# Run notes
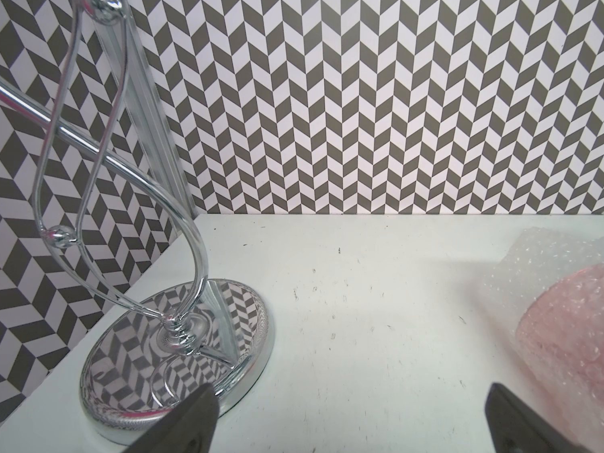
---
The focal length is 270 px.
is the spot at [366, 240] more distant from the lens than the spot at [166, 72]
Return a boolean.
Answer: false
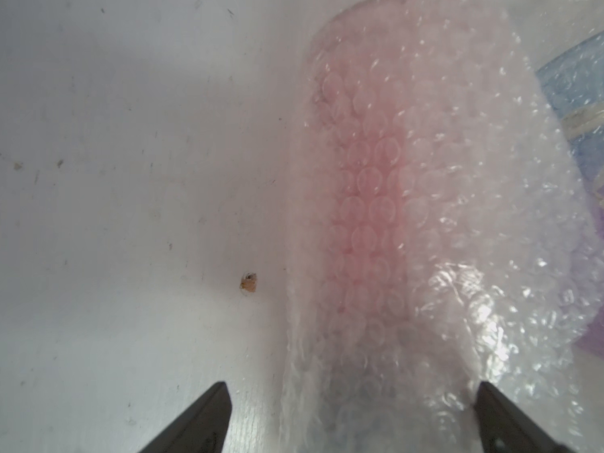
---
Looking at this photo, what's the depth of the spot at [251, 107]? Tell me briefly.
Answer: Roughly 17.2 cm.
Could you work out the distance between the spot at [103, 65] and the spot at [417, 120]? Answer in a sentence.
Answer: They're about 16.5 cm apart.
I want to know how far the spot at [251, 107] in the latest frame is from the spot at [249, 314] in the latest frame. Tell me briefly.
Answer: approx 11.9 cm
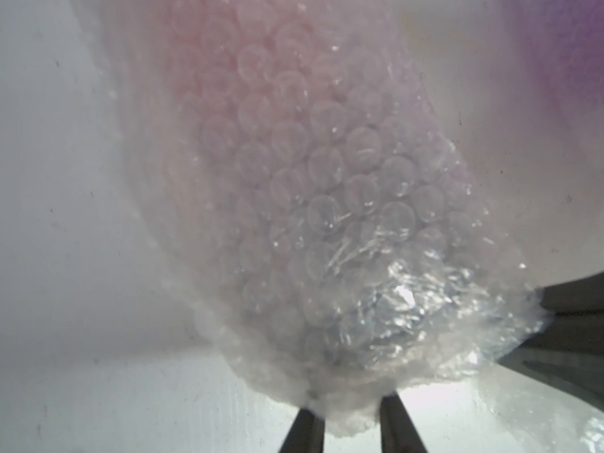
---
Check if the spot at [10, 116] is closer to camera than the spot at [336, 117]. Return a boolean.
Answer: false
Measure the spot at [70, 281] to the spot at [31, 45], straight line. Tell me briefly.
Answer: Estimated: 12.5 cm.
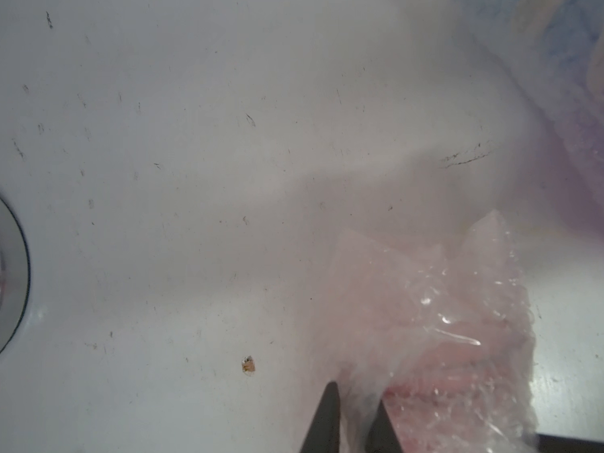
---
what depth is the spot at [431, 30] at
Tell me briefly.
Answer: Estimated at 17.6 cm.
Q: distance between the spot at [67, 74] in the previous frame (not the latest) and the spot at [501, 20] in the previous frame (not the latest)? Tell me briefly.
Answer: 27.7 cm or so.
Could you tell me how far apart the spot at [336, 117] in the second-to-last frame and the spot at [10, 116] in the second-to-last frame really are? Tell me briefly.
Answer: Straight line: 19.6 cm.
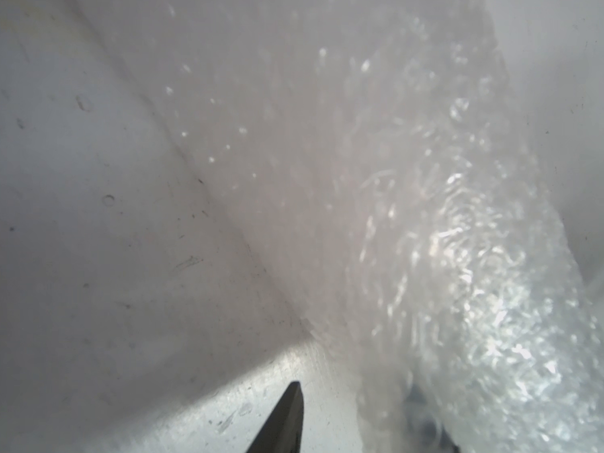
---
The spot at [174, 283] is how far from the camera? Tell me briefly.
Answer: 10.9 cm from the camera.
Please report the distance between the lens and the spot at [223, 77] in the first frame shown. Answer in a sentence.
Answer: The camera is 43.9 cm from the spot at [223, 77] in the first frame shown.
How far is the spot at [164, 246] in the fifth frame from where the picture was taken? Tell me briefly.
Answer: About 10.7 cm.
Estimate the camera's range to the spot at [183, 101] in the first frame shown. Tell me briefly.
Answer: Roughly 46.1 cm from the viewpoint.
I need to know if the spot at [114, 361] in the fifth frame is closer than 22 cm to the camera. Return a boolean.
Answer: true
